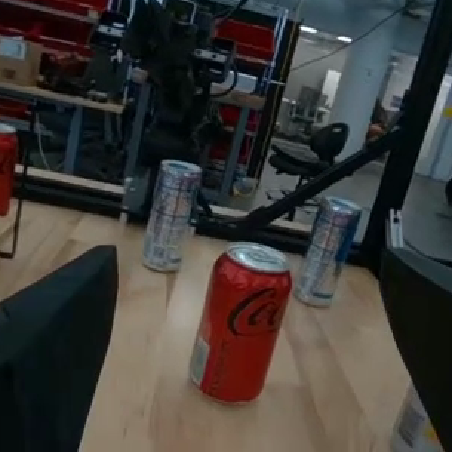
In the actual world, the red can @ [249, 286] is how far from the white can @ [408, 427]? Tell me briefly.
~16.8 cm
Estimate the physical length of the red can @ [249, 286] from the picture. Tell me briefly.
About 12.9 cm, I think.
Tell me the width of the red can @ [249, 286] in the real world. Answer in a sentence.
I'd estimate 6.1 cm.
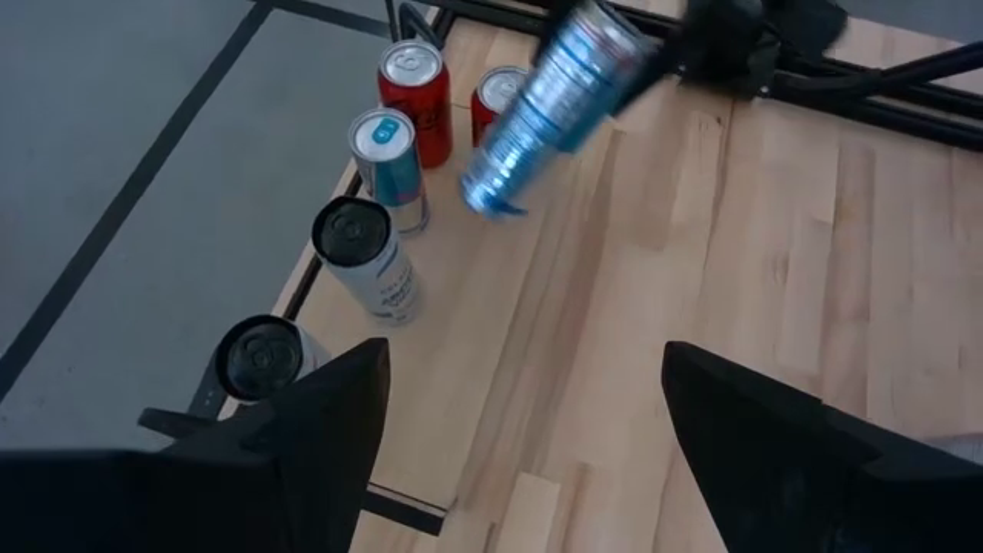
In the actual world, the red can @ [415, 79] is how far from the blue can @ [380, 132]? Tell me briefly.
~7.1 cm
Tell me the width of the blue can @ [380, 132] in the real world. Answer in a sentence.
I'd estimate 4.9 cm.
